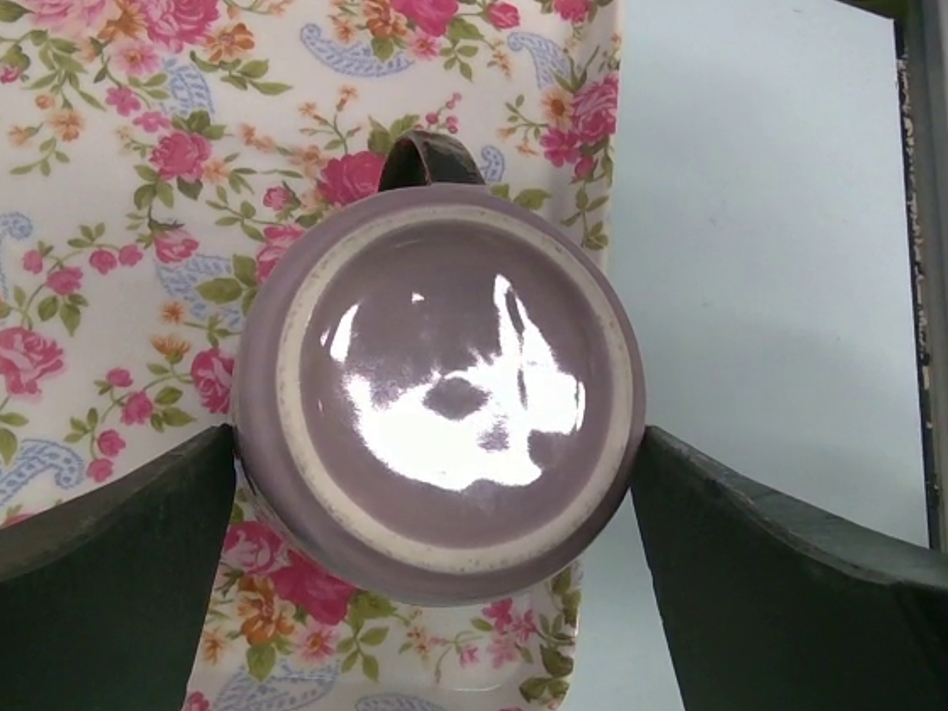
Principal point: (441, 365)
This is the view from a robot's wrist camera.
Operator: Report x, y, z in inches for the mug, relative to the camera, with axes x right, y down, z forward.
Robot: [0.0, 0.1, 5.0]
